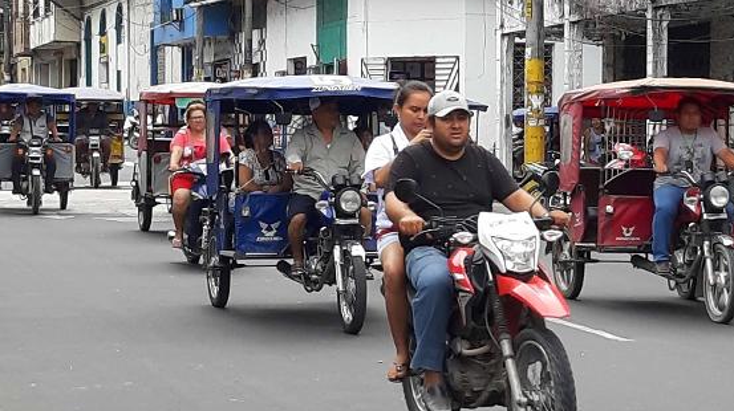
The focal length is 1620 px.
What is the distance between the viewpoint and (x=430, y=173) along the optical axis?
26.8 ft

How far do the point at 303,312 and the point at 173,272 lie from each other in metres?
3.81

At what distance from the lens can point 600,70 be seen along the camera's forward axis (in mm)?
35852

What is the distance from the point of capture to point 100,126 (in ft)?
125

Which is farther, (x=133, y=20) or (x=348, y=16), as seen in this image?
(x=133, y=20)

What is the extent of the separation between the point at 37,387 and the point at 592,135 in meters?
8.97

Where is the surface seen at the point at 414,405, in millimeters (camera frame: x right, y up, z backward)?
(245, -1026, -8339)

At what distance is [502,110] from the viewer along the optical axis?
33.8 meters

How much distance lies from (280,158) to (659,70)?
48.6 ft

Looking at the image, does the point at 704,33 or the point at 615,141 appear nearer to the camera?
the point at 615,141

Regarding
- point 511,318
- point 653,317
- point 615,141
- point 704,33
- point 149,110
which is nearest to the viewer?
point 511,318

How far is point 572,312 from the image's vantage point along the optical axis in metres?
13.8

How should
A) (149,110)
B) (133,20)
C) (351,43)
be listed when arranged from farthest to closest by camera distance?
1. (133,20)
2. (351,43)
3. (149,110)

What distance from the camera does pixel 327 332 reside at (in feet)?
40.6

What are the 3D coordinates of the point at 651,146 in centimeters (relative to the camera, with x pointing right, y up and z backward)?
(274, 57, -1568)

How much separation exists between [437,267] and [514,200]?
73 cm

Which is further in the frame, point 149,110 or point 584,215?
point 149,110

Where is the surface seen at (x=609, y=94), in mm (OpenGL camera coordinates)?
(2160, 986, -14440)

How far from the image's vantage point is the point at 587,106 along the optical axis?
602 inches

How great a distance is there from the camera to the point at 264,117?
552 inches

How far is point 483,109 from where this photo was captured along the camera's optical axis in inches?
545

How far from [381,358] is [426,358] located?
316 centimetres

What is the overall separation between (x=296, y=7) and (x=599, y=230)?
2969 cm
